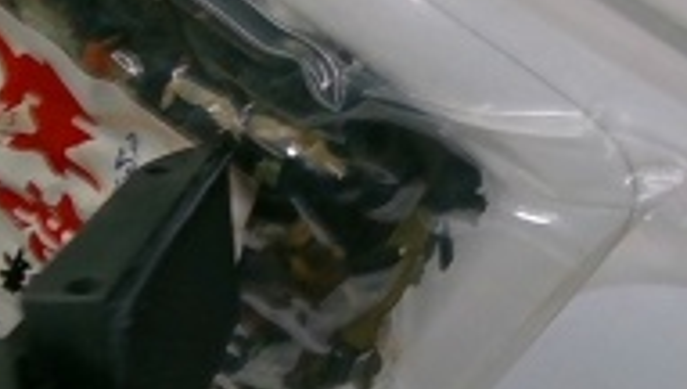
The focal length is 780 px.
Measured from the camera, the farther of the surface at (660, 297) and the surface at (62, 369) is the surface at (660, 297).
The surface at (357, 225) is at a depth of 12.1 centimetres.
The surface at (37, 376) lies at roughly 7.1 centimetres from the camera.
The z-distance from the camera to the surface at (350, 304) is 12.9 centimetres.
The distance from the camera to the surface at (408, 131) is 11.7 centimetres.
